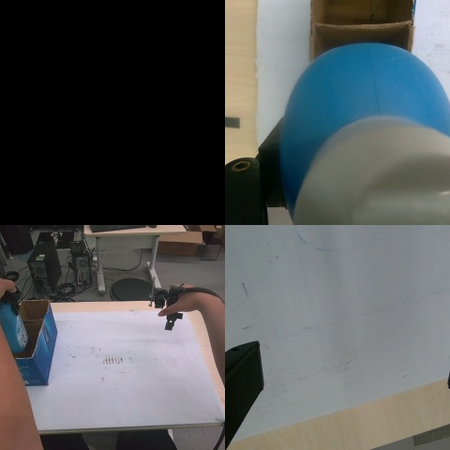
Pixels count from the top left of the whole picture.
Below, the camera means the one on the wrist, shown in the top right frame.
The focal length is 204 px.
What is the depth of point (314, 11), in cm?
20.0
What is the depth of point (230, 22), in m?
0.377
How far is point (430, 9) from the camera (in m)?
0.340
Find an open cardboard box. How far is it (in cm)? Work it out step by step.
Position in the image: (359, 28)
Edge pixels: (311, 29), (412, 29)
Size in the image = 412 - 311 = 101 px
Physical size ≈ 9.6 cm
Distance = focal length * physical size / size in the image = 204 * 9.6 / 101 = 19.4 cm
